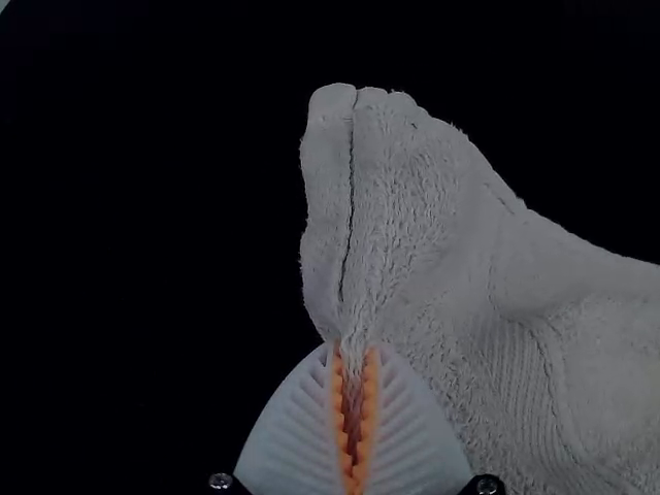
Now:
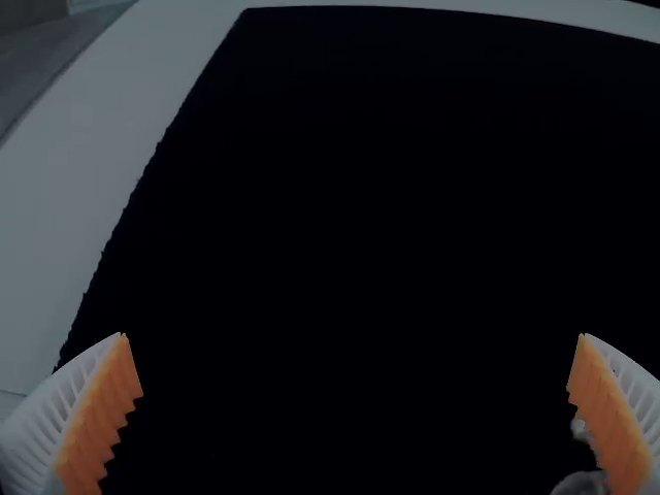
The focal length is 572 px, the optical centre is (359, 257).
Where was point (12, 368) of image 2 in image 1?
out of view
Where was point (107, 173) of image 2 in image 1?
out of view
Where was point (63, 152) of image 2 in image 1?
out of view
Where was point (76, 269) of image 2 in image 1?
out of view
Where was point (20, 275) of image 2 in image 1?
out of view
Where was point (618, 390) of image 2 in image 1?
on the gripper
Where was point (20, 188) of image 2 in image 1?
out of view
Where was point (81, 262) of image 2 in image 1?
out of view
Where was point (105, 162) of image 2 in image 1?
out of view
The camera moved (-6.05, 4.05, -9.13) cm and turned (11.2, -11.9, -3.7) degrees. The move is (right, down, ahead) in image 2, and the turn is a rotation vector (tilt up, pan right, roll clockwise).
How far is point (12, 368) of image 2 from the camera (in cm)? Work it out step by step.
Same point in image 1: out of view, so can't triangulate
Depth ~ 27.0 cm
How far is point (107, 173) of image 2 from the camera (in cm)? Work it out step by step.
Same point in image 1: out of view, so can't triangulate
Depth ~ 40.2 cm
